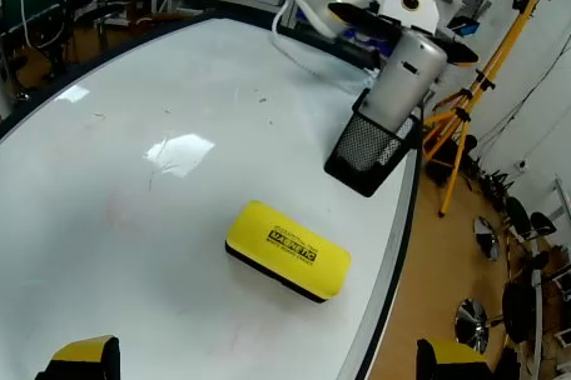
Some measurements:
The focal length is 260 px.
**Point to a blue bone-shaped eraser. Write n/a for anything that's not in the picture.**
n/a

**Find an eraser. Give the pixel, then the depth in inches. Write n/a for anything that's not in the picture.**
(286,250), 8.9 in

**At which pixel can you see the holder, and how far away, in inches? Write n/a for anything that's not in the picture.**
(370,146), 10.3 in

